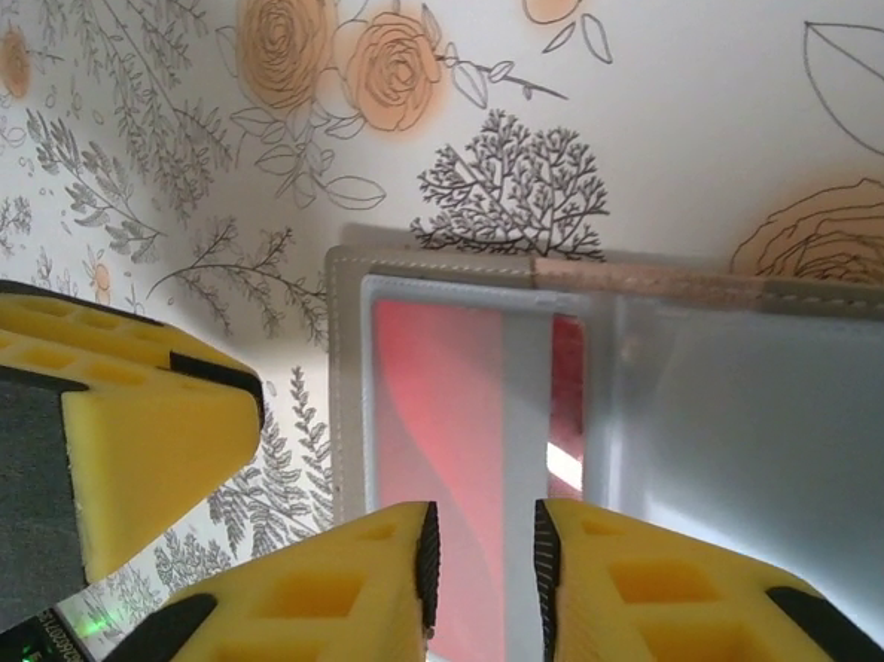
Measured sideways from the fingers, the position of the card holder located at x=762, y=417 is 4.7 cm right.
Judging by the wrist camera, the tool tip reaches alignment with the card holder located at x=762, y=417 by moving up.
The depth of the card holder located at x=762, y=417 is 9.9 cm.
